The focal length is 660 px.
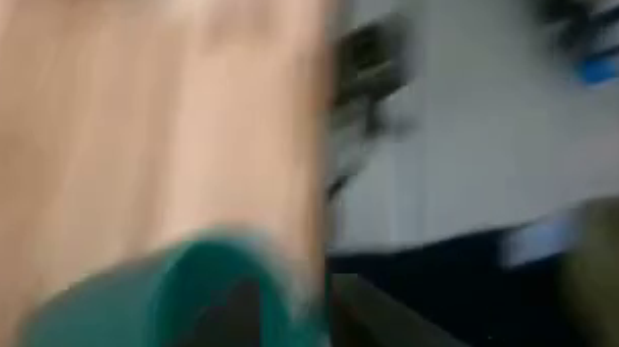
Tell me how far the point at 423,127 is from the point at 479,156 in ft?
1.118

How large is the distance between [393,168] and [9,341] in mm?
1741

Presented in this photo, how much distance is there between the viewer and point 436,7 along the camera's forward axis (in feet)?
7.912

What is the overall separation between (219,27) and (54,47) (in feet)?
0.397

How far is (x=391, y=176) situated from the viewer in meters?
1.930

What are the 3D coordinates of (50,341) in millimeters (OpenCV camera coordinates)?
(-96, 62, 233)

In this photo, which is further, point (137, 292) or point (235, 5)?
point (235, 5)

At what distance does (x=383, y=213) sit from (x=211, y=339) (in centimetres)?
179.3

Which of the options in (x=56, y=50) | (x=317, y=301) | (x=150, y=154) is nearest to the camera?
(x=56, y=50)

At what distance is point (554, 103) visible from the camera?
3.070 metres

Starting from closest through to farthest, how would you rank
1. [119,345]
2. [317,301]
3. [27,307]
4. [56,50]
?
1. [119,345]
2. [27,307]
3. [56,50]
4. [317,301]

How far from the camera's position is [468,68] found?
8.198 feet

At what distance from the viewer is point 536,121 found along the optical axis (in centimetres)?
286.1

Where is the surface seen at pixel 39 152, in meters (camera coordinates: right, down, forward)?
(-0.119, -0.009, 0.280)

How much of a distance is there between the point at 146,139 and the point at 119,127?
1.7cm

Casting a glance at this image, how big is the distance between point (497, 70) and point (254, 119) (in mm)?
2435

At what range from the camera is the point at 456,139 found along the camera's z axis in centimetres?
229.2

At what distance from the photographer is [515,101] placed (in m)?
2.761

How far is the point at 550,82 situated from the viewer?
3.094 metres

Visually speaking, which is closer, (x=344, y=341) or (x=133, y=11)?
(x=344, y=341)

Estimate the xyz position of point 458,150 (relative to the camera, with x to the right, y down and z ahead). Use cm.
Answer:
(48.9, -7.7, 228.8)

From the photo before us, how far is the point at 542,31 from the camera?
10.497 feet

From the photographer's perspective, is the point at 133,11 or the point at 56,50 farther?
the point at 133,11
